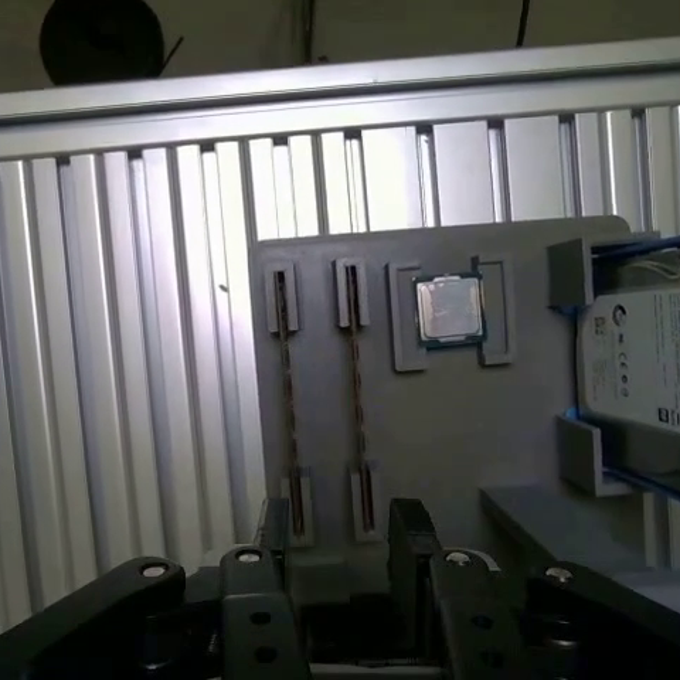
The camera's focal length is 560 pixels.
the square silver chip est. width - 33 mm
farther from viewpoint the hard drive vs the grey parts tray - The grey parts tray
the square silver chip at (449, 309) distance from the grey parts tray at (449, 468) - 87 mm
